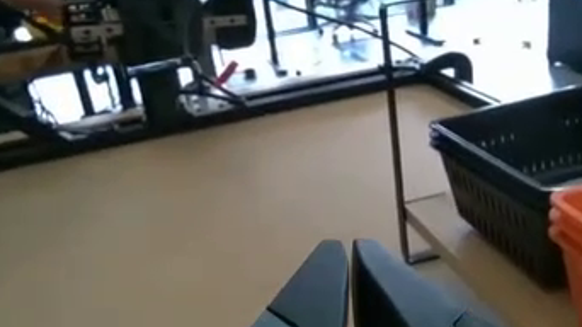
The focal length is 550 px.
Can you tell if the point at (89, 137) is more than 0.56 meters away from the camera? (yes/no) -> yes
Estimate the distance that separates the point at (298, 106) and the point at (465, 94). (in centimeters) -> approx. 21.4 centimeters
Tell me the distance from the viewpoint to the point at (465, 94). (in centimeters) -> approx. 67.6 centimeters
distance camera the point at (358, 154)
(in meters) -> approx. 0.577 meters
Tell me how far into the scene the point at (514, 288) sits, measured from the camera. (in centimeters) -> approx. 28.7 centimeters
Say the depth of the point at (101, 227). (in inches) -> approx. 20.2 inches
